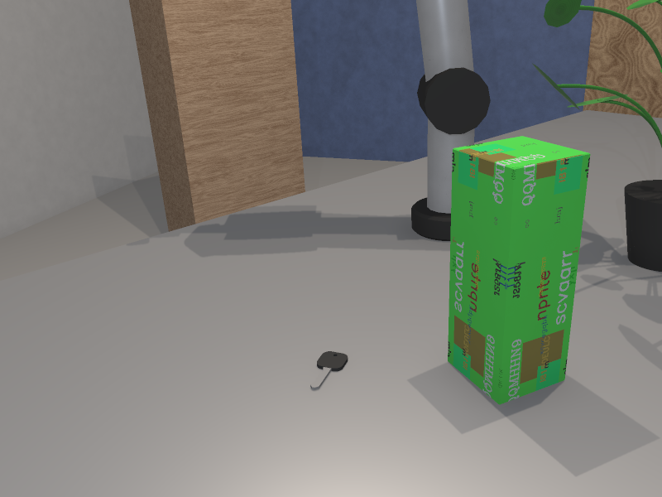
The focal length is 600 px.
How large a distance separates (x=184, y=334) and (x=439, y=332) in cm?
27.5

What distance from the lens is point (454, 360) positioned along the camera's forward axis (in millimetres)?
568

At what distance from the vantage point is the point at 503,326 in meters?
0.487

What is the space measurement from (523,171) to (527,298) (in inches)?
4.29

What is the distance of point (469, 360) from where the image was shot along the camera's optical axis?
21.43 inches

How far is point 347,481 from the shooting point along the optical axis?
44.6cm

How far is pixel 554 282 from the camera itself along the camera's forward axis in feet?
1.619

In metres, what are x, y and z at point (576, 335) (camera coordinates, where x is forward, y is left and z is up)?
(0.610, -0.248, -0.088)

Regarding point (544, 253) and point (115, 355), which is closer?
point (544, 253)

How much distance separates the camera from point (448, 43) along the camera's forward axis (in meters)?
0.770

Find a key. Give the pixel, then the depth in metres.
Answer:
[328, 365], 0.579 metres

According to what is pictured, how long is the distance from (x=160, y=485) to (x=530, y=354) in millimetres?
316

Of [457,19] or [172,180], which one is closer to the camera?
[457,19]

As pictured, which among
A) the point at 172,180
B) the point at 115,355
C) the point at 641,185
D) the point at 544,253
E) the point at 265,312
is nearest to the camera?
the point at 544,253

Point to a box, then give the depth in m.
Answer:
(514, 262), 0.467 m

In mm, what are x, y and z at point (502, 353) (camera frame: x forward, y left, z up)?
(496, -141, -86)

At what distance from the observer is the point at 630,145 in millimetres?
1281

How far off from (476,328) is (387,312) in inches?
6.48

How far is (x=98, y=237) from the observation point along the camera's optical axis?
2.784 m
